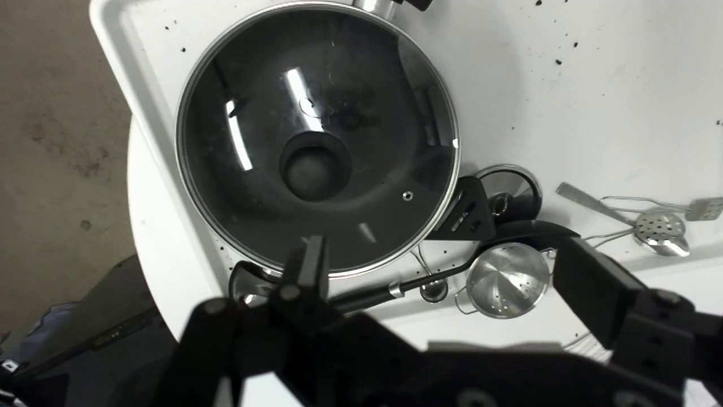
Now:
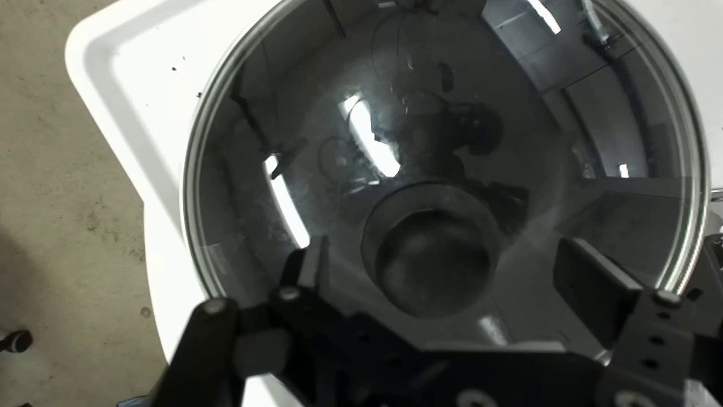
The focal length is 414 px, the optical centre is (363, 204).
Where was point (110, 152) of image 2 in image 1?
[63, 67]
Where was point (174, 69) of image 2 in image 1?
[167, 28]
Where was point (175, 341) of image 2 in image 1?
[142, 227]
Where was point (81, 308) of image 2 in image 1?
[19, 214]
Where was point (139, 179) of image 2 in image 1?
[132, 103]
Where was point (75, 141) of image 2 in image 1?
[26, 49]
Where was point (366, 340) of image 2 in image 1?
on the gripper
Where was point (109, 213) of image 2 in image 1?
[57, 126]
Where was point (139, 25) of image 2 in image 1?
out of view
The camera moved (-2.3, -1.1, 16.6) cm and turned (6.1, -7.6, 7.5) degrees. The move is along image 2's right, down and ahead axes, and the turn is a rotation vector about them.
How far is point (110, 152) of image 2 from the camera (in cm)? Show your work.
Same point in image 1: (63, 67)
Lens distortion: small
Without the rotation = (63, 67) rotated by (-6.1, 7.6, -7.5) degrees = (135, 156)
Shift in x = 135 − 110 = 25 px
Pixels from centre = 135 − 363 = -228 px
Depth = (focal length × move right − pixels from centre × move ahead) ÷ shift = (414 × (-2.3) − (-228) × 16.6) ÷ 25 = (-952.2 − (-3784.8)) ÷ 25 = 2832.6 ÷ 25 = 113.3 cm
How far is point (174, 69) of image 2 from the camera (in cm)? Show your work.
Same point in image 1: (167, 28)
Lens distortion: small
Without the rotation = (167, 28) rotated by (-6.1, 7.6, -7.5) degrees = (220, 107)
Shift in x = 220 − 174 = 46 px
Pixels from centre = 220 − 363 = -143 px
Depth = (focal length × move right − pixels from centre × move ahead) ÷ shift = (414 × (-2.3) − (-143) × 16.6) ÷ 46 = (-952.2 − (-2373.8)) ÷ 46 = 1421.6 ÷ 46 = 30.9 cm
